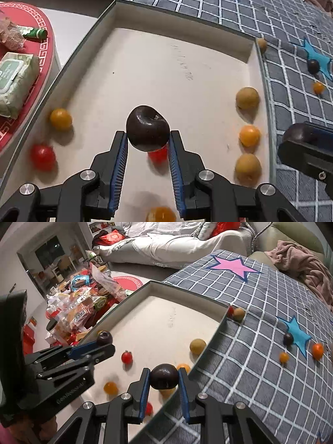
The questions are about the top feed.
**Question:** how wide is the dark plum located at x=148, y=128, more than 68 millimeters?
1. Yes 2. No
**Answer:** 2

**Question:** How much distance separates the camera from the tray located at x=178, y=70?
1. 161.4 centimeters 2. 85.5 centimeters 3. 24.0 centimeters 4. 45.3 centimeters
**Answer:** 3

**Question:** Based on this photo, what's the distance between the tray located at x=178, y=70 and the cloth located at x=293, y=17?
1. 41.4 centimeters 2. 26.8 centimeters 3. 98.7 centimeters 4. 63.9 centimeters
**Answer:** 1

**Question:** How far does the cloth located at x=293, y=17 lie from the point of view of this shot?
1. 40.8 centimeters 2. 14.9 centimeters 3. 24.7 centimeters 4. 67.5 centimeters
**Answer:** 1

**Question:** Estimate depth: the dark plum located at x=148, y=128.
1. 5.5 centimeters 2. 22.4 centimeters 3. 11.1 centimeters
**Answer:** 3

